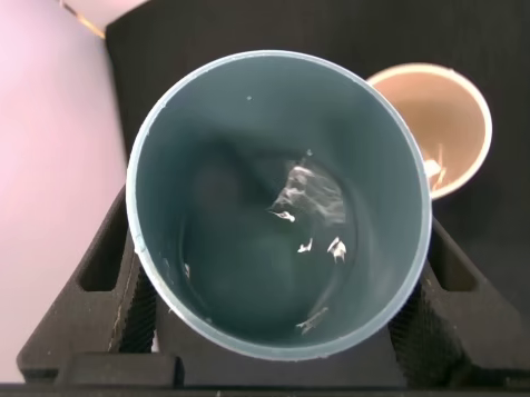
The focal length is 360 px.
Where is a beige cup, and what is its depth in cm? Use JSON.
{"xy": [438, 100], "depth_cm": 22.4}
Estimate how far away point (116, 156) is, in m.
0.400
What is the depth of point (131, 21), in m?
0.437
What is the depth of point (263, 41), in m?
0.365
